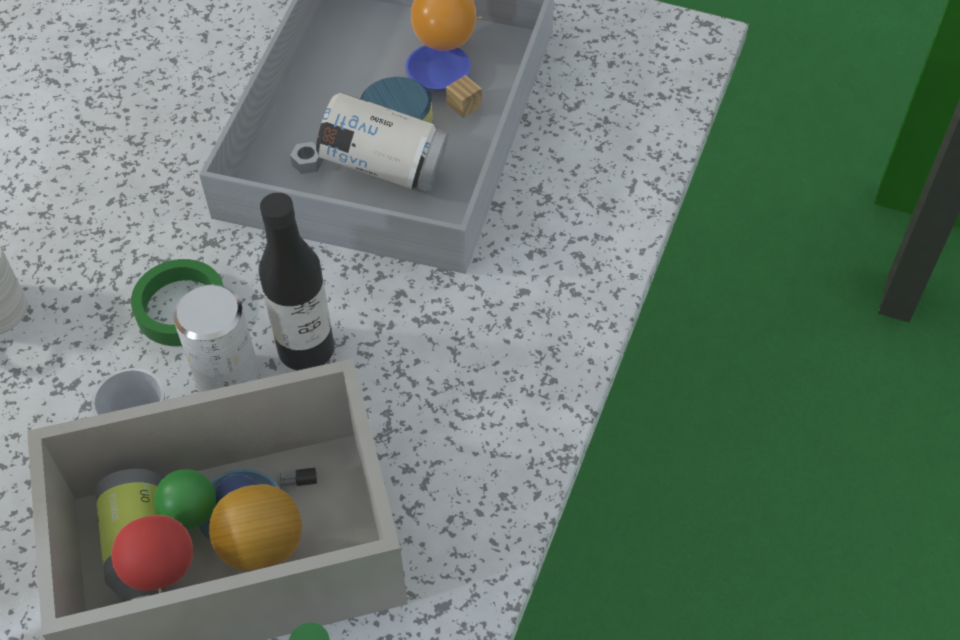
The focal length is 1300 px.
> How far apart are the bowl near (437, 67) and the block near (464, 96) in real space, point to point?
0.09 m
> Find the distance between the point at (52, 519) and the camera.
1.14 m
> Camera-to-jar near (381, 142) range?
1.43 m
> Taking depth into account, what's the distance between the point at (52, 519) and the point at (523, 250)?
0.58 m
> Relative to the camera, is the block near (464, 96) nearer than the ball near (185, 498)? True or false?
false
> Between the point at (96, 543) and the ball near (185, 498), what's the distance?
0.13 m
